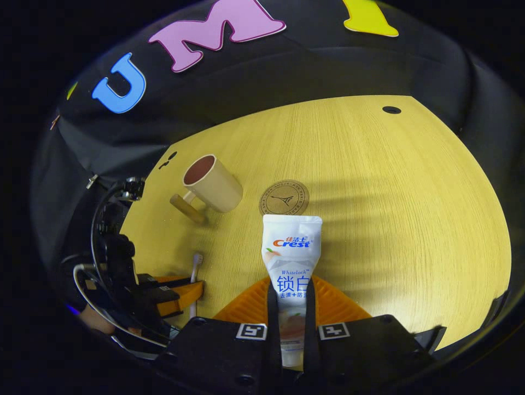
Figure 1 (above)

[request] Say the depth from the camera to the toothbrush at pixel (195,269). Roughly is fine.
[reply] ~28 centimeters
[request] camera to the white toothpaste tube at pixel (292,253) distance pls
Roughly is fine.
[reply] ~13 centimeters
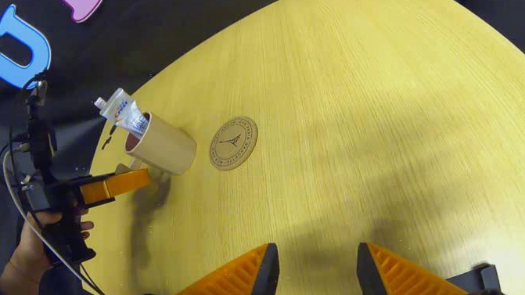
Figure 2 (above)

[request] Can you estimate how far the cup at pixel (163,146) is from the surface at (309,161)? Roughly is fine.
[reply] ~22 centimeters
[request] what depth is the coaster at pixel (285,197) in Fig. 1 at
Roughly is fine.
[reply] ~30 centimeters
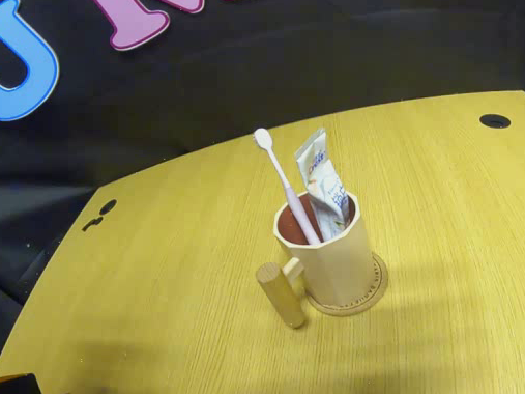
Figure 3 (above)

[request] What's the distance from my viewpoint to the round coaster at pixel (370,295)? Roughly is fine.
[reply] ~30 centimeters
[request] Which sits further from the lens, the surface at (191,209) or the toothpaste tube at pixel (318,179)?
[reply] the surface at (191,209)
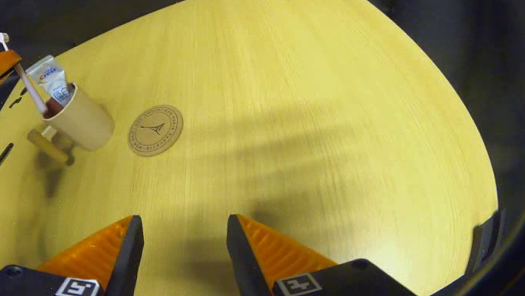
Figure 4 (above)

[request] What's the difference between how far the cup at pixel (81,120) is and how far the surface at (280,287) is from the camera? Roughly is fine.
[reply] ~20 centimeters
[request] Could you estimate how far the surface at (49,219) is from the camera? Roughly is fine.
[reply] ~27 centimeters
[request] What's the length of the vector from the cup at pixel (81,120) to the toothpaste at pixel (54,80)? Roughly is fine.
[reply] ~8 centimeters
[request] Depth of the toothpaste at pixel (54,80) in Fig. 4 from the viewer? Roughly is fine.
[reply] ~24 centimeters
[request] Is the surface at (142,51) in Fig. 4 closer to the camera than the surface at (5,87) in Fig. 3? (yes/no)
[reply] yes
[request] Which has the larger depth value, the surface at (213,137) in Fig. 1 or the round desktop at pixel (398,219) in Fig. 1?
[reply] the surface at (213,137) in Fig. 1
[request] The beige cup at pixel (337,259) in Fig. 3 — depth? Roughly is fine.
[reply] ~27 centimeters
